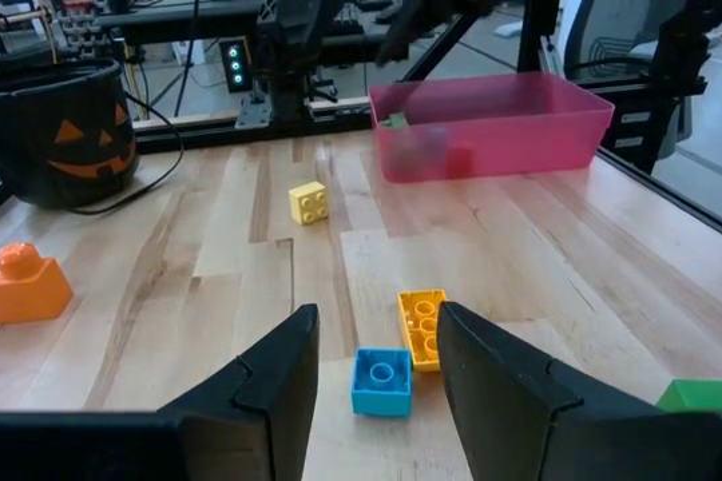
Width across the small yellow brick at (309,207), please.
37 mm
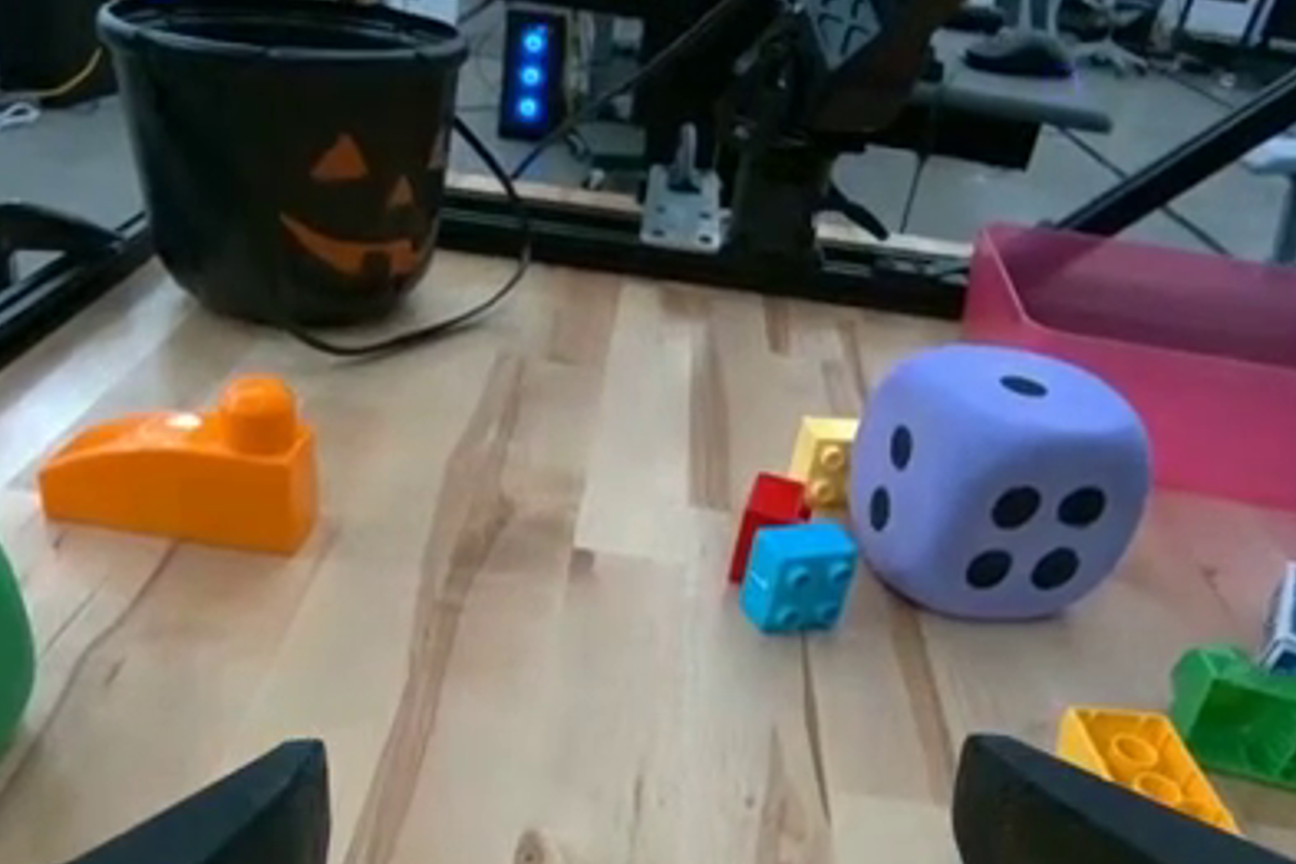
Width across the purple die at (997,473), please.
103 mm
